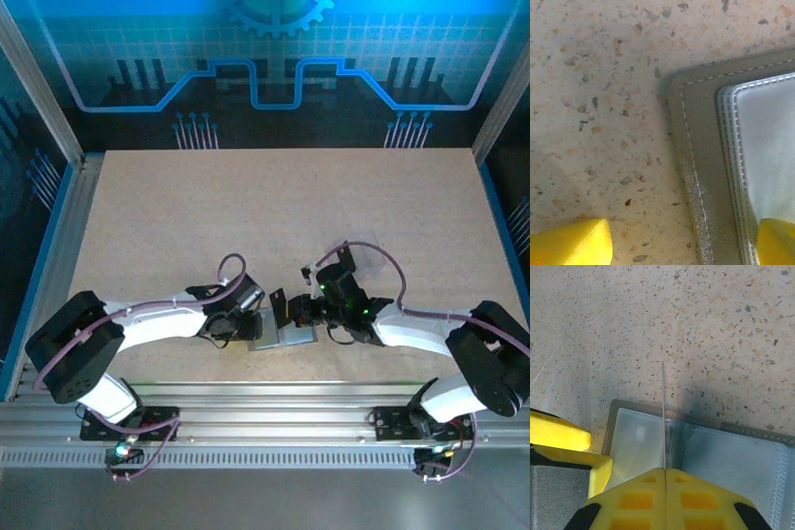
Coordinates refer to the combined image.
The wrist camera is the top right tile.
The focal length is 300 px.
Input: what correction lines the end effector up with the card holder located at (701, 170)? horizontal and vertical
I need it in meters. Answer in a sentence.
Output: Correction is 0.006 m to the right and 0.019 m up.
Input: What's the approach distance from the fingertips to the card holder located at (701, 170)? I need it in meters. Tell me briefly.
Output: Around 0.006 m forward.
